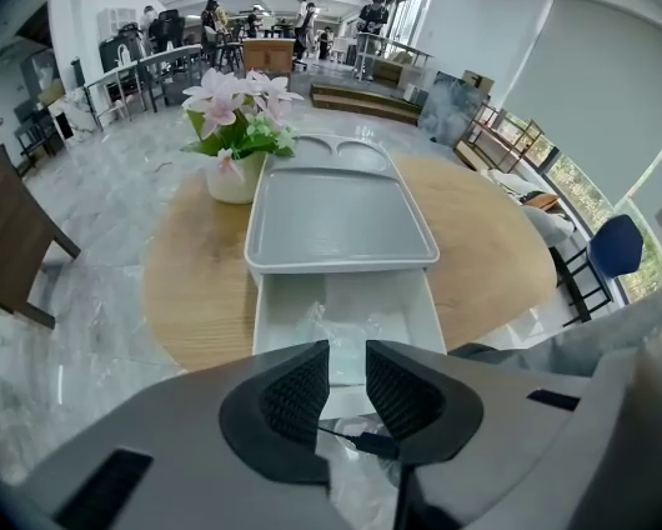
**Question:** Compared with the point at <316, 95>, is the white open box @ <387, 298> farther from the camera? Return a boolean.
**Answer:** false

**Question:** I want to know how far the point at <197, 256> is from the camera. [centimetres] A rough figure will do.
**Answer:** 24 centimetres.

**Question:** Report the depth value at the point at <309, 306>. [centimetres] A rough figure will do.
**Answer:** Looks like 23 centimetres.

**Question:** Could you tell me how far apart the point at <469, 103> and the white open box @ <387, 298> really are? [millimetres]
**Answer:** They're about 2690 millimetres apart.

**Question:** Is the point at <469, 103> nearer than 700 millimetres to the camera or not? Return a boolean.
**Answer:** false

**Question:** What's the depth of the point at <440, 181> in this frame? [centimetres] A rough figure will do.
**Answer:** 44 centimetres from the camera.

